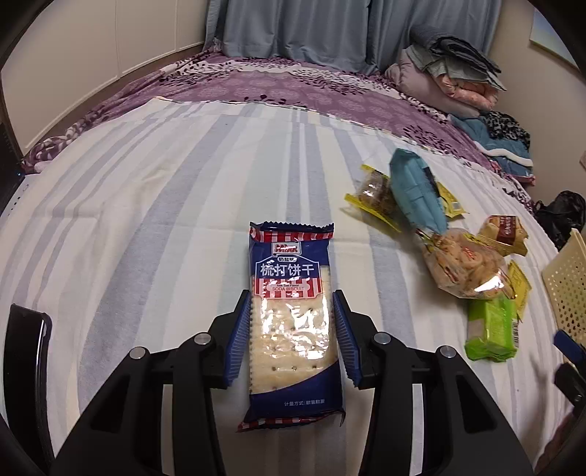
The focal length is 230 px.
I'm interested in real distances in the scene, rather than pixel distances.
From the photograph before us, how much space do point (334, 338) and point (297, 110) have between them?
55.6 centimetres

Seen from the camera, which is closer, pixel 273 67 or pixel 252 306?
pixel 252 306

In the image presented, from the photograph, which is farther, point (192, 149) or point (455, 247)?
point (192, 149)

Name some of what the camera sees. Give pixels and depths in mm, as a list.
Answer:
- striped bedspread (146,219): 161 mm
- blue soda biscuit pack (293,311): 112 mm

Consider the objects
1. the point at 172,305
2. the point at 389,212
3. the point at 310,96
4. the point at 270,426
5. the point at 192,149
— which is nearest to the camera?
the point at 270,426

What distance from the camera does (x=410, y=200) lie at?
16.0cm

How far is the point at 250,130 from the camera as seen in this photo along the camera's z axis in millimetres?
297

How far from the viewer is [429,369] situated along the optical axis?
62 mm

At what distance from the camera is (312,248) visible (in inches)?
5.28

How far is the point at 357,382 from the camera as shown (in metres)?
0.07

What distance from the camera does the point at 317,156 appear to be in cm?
26.3

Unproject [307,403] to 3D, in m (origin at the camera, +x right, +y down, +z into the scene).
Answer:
(0.008, 0.075, 0.084)

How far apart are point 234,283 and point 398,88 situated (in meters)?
1.38

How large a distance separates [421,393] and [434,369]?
77mm

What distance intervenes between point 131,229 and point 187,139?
16.9 cm

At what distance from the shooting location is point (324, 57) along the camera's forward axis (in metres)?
0.99

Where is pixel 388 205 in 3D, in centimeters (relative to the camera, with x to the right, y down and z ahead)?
(8.8, -3.1, 18.9)

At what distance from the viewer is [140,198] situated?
0.17 metres
